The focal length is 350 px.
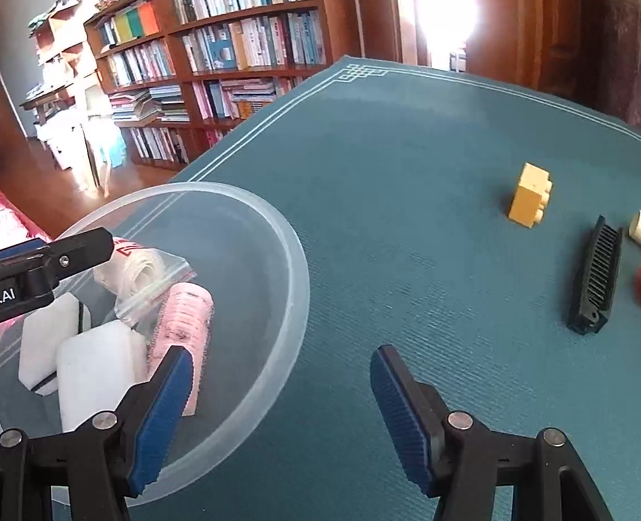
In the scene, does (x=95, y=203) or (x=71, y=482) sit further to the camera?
(x=95, y=203)

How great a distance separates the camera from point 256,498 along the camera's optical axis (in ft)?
0.397

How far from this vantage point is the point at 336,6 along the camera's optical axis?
88.4 centimetres

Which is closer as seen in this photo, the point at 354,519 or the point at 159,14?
the point at 354,519

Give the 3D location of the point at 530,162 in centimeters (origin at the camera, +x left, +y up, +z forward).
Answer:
(-19.5, 8.8, 26.5)

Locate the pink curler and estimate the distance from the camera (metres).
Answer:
(184, 327), 0.159 metres

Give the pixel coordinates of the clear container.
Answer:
(285, 282)

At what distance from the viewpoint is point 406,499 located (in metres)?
0.116

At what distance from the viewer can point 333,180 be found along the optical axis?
27.2 cm

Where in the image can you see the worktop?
(397,169)

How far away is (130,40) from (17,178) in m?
2.394

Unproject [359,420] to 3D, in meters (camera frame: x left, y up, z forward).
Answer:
(-0.019, -0.072, 0.144)

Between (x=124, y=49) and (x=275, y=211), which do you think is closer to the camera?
(x=275, y=211)

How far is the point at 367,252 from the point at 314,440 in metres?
0.117

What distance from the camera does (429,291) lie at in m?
0.188

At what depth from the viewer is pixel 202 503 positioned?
0.119 m

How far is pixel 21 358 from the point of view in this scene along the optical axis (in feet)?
0.476

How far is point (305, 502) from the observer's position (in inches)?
4.70

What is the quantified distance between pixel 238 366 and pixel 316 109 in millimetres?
317

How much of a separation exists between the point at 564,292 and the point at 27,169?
4.174 meters
